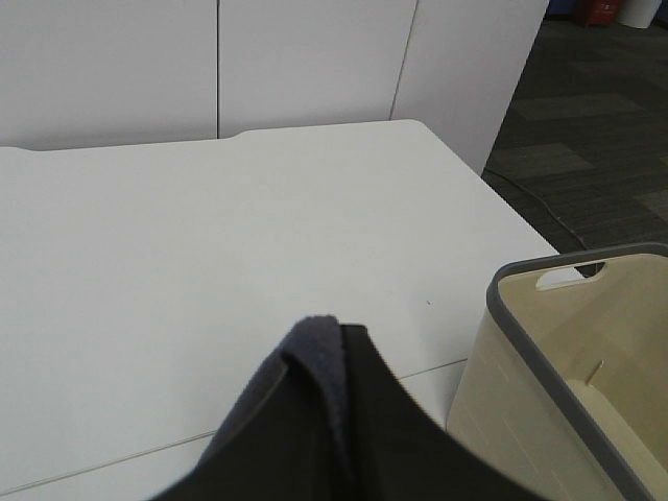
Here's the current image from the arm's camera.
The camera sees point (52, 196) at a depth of seventy-eight centimetres.
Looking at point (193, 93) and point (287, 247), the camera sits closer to point (287, 247).
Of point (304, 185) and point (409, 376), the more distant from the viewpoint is point (304, 185).
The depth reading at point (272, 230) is seventy-nine centimetres.
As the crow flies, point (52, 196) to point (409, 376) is fifty-eight centimetres.
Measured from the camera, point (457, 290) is seventy-three centimetres away.
